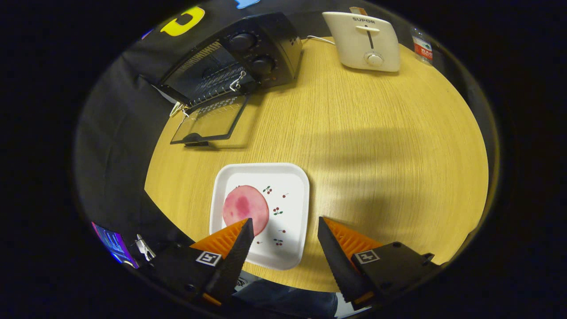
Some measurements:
the toaster oven located at (248, 62) z distance from camera: 0.169 meters.
pixel (316, 137) z distance from camera: 0.184 meters.
the white plate located at (290, 177) z distance from camera: 0.181 meters.
the bench located at (376, 146) z distance from camera: 0.148 meters.
pixel (183, 166) z distance from camera: 0.316 meters.
